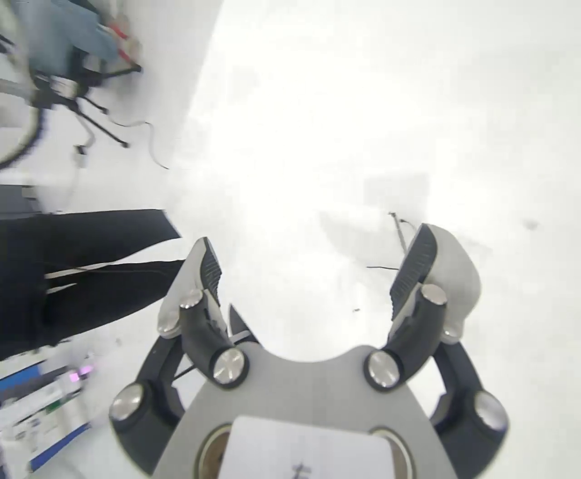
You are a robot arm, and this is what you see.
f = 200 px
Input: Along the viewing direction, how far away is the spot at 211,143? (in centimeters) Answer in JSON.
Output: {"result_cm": 38.0}
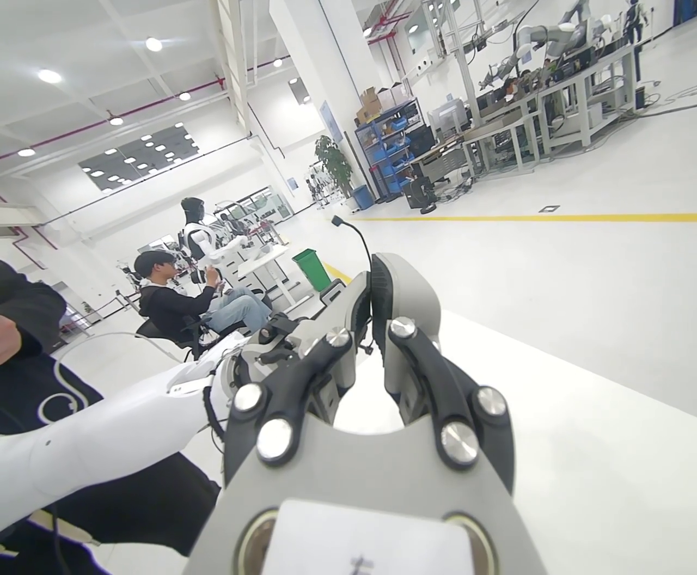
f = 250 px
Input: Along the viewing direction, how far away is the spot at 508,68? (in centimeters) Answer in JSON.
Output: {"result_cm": 281.1}
